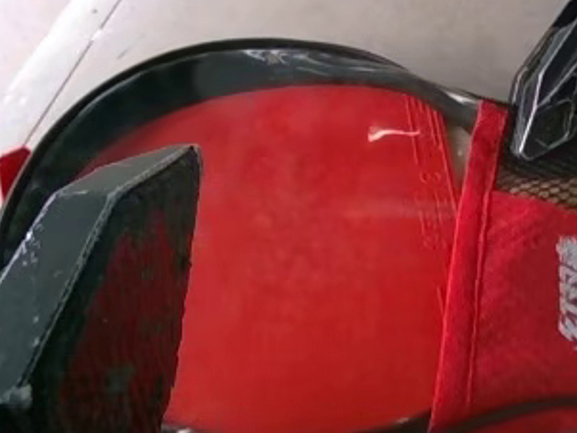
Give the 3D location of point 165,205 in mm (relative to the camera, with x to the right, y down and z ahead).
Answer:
(-13, -1, 87)

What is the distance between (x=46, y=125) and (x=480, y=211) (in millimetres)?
164

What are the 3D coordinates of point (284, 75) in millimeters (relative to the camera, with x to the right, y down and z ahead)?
(-1, -53, 283)

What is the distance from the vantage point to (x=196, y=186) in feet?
0.329

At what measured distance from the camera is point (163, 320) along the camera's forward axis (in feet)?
0.282

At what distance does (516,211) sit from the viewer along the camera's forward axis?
23.5 cm

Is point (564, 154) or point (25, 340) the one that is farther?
point (564, 154)

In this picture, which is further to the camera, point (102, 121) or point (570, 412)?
point (102, 121)

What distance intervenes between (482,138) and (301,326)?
0.293 ft

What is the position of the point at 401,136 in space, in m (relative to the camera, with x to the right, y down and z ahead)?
(0.041, -0.028, 0.264)

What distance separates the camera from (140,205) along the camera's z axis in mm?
80

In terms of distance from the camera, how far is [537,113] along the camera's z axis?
0.790 feet

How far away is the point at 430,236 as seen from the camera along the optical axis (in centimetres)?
24.0

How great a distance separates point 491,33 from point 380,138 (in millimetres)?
91

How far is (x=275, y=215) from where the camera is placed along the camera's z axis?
0.827 feet

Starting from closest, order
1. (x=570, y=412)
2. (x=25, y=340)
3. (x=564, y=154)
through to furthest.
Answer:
(x=25, y=340), (x=570, y=412), (x=564, y=154)

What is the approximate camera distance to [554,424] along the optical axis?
20.8 centimetres

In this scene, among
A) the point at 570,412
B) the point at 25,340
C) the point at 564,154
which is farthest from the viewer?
the point at 564,154

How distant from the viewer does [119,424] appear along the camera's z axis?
7.4 cm

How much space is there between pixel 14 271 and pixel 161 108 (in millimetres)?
217

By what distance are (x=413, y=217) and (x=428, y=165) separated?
22 mm

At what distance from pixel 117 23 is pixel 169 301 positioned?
0.265 m

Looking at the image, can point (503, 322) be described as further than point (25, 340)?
Yes
